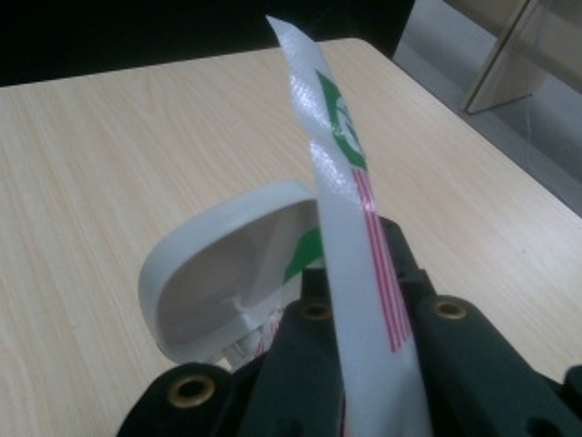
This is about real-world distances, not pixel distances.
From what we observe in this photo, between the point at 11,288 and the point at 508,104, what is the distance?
87.97 inches

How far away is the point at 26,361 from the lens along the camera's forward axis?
0.255 metres

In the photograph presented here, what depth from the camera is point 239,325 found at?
17.2 centimetres

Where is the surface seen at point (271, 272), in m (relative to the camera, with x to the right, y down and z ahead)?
(-0.007, 0.022, 0.164)

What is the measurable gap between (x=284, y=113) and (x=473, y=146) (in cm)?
23.8

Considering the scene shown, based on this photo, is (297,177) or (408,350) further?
(297,177)

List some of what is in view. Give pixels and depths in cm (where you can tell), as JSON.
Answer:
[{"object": "white lid", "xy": [219, 263], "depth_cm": 12.8}, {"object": "green-marked strip", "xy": [346, 201]}]

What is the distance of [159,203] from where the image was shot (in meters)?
0.347

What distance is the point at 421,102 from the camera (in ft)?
1.704

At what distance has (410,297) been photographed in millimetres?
79

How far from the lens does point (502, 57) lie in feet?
5.249

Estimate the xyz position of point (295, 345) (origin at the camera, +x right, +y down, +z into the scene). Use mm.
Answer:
(1, 21, 66)

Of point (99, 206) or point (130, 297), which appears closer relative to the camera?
point (130, 297)

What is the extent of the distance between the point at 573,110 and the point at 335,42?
2.128 meters

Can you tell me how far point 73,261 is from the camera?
11.88 inches

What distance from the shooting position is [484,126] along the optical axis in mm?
1803

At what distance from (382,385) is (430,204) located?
36.2cm

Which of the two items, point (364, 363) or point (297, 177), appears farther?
point (297, 177)
